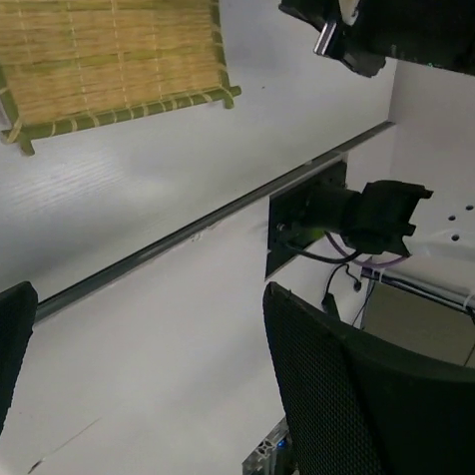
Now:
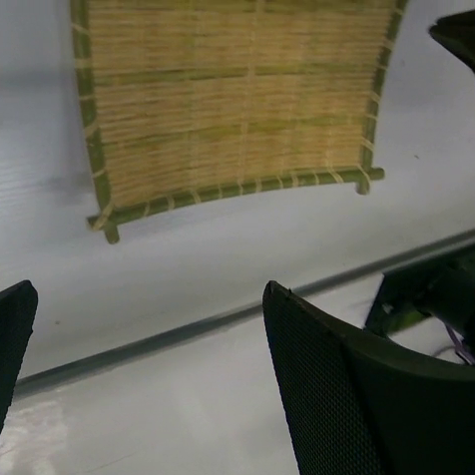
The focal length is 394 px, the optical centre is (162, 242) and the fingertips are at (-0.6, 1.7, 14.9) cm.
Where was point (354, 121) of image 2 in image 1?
[207, 49]
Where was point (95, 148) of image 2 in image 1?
out of view
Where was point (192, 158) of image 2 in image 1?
[83, 84]
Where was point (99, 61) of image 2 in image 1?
out of view
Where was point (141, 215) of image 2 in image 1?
[49, 133]
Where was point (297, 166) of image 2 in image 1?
[172, 90]
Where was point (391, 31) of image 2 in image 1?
out of view
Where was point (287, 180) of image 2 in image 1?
[168, 103]
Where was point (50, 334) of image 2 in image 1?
out of view
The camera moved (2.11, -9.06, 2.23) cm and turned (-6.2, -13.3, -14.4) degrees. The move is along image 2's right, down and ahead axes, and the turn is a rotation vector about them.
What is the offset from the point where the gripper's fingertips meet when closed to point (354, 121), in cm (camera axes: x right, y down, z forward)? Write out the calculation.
Same point in image 1: (207, 49)
Lens distortion: small
Without the rotation = (207, 49) rotated by (6.2, 13.3, 14.4) degrees = (370, 9)
Parallax in y = 9 - 121 = -112 px
Pixels from centre = 9 - 242 = -233 px
Depth = (focal length * move down - pixels from centre * move ahead) / parallax = (394 * (-9.06) - (-233) * 2.23) / (-112) = (-3569.64 - (-519.59)) / (-112) = -3050.05 / (-112) = 27.2 cm
Right of the camera ≈ 13.4 cm
Down from the camera ≈ -8.5 cm
Offset = (right, down, depth) - fingertips = (13.4, -8.5, 27.2) - (-0.6, 1.7, 14.9) = (14.0, -10.2, 12.3) cm
Between the fingers? no
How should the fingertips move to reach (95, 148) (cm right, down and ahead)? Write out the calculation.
Same point in image 1: out of view, so can't triangulate
Estimated depth ≈ 20.5 cm
Right of the camera = (x - centre x) * depth / focal length = (95 - 162) * 20.5 / 394 = -3.5 cm
Down from the camera = (y - centre y) * depth / focal length = (148 - 242) * 20.5 / 394 = -4.9 cm
Offset = (right, down, depth) - fingertips = (-3.5, -4.9, 20.5) - (-0.6, 1.7, 14.9) = (-2.9, -6.6, 5.6) cm
Between the fingers? no
